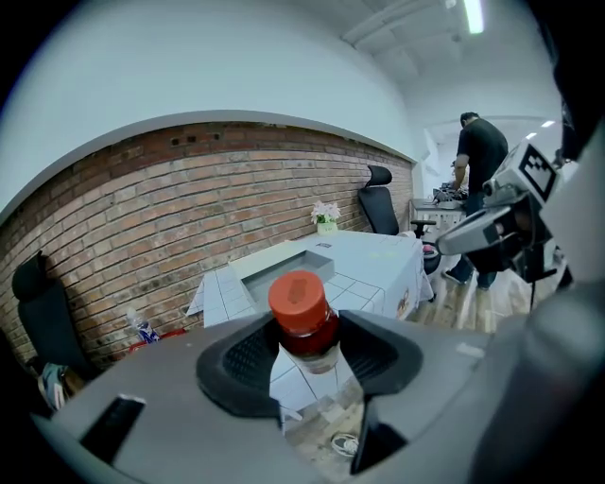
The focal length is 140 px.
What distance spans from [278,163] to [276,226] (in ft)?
1.183

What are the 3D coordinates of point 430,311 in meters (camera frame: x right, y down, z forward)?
(1.073, 0.599, 0.909)

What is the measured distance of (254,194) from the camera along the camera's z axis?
0.688 metres

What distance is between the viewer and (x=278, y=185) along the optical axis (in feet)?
2.484

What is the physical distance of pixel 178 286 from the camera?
1.701 ft

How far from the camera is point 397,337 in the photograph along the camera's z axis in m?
0.047

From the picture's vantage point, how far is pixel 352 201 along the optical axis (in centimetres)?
115.0

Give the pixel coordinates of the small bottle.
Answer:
[304, 317]

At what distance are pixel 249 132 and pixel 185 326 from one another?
1.057 meters

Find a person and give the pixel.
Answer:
[482,161]

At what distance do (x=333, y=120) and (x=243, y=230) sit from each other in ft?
2.872

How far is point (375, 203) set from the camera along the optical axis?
3.783 feet

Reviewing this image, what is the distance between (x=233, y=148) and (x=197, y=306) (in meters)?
0.793

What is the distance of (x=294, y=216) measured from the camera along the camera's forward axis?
84.3 cm

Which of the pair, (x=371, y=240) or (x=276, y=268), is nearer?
(x=276, y=268)

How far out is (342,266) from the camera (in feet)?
1.530

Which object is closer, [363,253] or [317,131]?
[363,253]

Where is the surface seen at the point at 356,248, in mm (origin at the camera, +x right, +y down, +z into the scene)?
(222, 29, 588)

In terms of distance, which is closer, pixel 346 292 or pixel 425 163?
pixel 346 292
